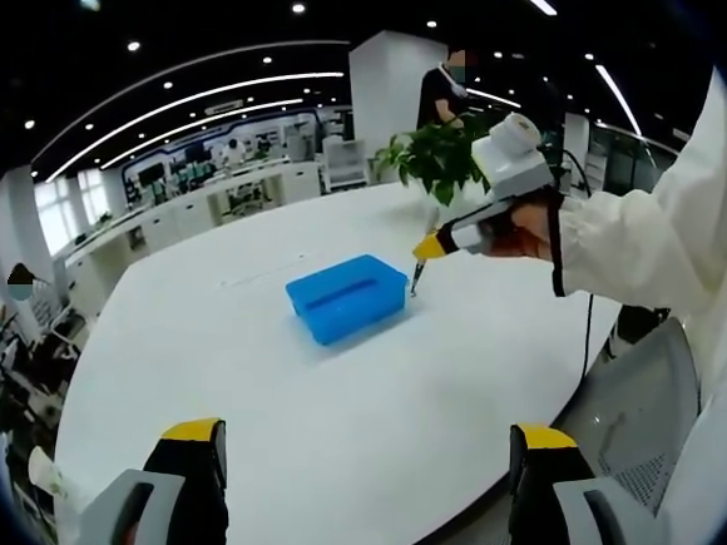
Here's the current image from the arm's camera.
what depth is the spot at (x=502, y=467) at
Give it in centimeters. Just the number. 18.4
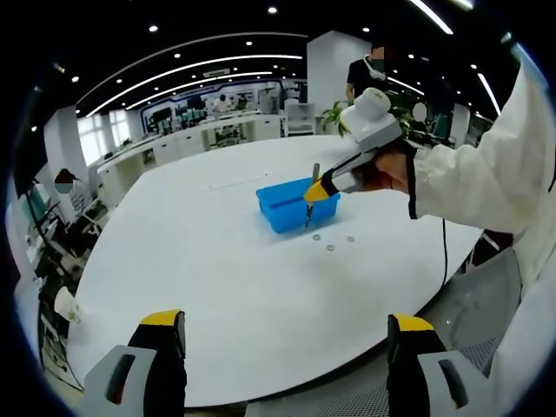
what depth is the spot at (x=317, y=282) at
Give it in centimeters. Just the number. 29.0
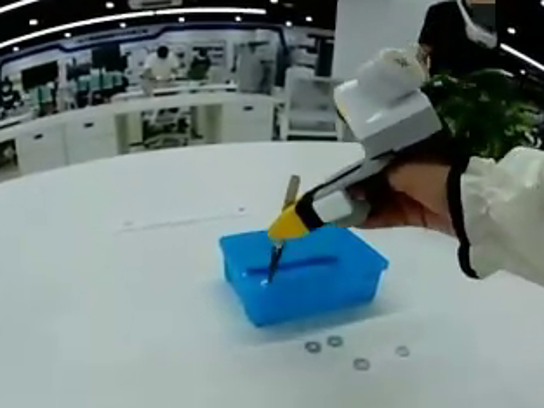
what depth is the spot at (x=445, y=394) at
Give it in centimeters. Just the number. 27.9
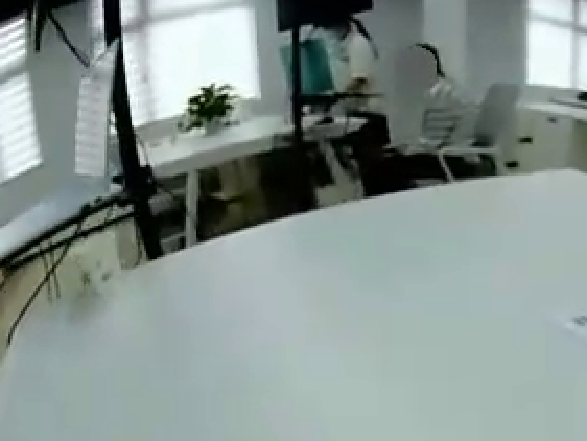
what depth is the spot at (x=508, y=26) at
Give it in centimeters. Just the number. 351.1
